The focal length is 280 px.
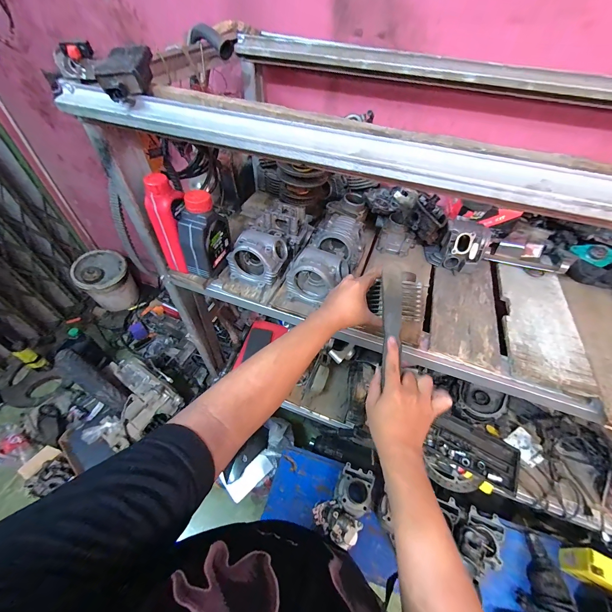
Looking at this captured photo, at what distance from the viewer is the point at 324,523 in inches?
32.60

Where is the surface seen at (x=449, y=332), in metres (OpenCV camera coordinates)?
(0.318, 0.059, 0.631)

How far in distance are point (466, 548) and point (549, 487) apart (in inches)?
15.75

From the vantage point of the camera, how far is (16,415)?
1.527m

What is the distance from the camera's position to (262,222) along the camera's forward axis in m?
0.764

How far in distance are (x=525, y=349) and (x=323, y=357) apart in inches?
25.42

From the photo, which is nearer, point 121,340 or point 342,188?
point 342,188

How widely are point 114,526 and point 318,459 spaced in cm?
83.8

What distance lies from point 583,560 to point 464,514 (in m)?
0.292

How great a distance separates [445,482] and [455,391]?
0.985ft

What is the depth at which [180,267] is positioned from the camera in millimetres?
672

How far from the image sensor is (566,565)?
2.638 ft

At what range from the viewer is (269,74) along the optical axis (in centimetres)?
81.9

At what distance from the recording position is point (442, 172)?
0.324m

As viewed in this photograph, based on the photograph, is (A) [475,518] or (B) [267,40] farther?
(A) [475,518]

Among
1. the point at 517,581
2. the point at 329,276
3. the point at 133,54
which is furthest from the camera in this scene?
the point at 517,581

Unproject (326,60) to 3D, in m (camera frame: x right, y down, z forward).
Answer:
(0.048, -0.585, 0.676)

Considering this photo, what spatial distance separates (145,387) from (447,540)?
4.205ft

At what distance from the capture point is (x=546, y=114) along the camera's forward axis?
0.695 metres

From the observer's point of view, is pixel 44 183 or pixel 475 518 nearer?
pixel 475 518

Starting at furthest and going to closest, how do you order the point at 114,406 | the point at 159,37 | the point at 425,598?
the point at 114,406
the point at 159,37
the point at 425,598

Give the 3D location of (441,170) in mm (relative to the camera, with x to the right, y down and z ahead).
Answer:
(154, -155, 323)

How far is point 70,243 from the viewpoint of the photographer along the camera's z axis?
5.663 feet
